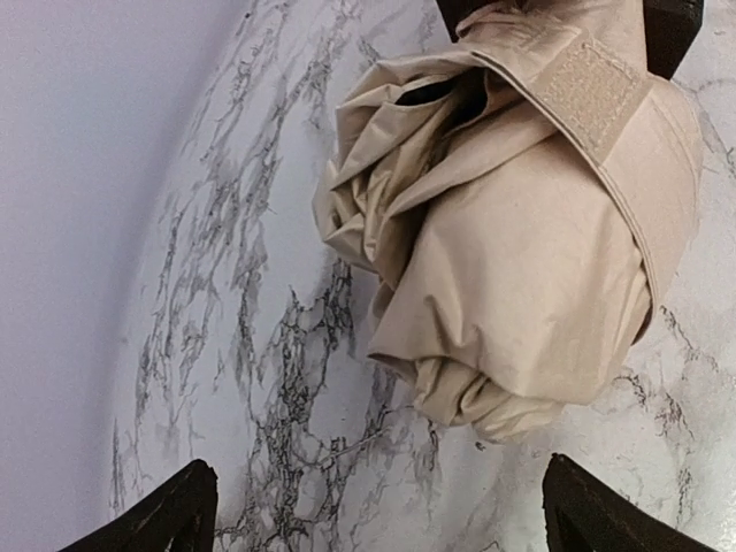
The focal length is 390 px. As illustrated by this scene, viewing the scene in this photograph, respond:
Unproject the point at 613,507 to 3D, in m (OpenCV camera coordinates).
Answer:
(0.049, 0.046, 0.061)

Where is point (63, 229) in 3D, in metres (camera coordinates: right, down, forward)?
(-0.373, -0.065, 0.359)

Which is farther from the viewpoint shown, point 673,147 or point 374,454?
point 374,454

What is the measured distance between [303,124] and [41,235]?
340 mm

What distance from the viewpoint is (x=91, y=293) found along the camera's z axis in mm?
397

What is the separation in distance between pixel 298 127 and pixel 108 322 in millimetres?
350

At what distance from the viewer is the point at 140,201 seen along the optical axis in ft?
1.44

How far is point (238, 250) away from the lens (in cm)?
31.2

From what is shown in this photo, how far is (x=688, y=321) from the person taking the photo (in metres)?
0.13

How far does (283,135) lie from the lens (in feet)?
1.05

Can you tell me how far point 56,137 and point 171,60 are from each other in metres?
0.20

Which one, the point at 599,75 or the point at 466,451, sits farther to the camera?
the point at 466,451

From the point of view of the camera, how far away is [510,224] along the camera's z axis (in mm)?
69

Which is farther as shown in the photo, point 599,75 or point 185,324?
point 185,324

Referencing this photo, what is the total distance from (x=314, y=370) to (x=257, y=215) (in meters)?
0.14

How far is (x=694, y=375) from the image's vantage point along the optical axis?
0.13 m

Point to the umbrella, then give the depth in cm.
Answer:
[518,265], 6.7 cm

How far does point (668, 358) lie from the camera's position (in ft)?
0.44
